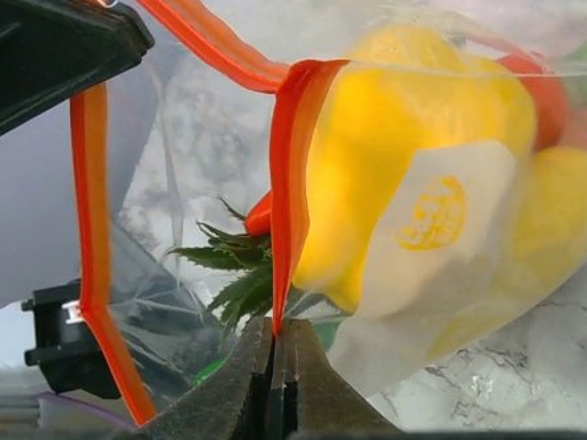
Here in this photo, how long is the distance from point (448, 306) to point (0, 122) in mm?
156

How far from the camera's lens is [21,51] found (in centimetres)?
17.4

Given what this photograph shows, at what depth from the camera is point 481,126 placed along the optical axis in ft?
0.53

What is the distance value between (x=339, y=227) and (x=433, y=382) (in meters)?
0.23

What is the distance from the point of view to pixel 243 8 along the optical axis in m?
0.62

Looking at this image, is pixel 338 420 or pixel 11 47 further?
pixel 11 47

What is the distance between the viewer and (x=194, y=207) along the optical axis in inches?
23.74

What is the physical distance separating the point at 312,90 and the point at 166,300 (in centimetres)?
45.8

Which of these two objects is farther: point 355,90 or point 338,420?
point 355,90

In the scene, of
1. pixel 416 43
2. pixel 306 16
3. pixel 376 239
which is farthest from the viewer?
pixel 306 16

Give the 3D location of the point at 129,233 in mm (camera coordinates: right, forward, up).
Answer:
(-196, 694, -18)

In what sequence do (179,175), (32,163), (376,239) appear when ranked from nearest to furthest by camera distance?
(376,239) → (179,175) → (32,163)

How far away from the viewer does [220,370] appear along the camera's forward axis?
104 mm

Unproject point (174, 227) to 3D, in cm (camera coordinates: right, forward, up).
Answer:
(-12.8, 62.2, -0.9)

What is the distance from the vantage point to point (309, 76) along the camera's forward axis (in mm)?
164

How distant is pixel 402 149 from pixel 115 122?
24.58 inches

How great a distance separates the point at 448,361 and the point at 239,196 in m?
0.27

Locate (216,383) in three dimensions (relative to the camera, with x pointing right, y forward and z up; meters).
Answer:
(-0.013, 0.096, -0.028)

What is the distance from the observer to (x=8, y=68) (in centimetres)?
17.8

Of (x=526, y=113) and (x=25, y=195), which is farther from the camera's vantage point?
(x=25, y=195)

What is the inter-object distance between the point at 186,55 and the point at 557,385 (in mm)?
545

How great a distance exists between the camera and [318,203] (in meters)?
0.17

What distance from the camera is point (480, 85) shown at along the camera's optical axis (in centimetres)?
16.7
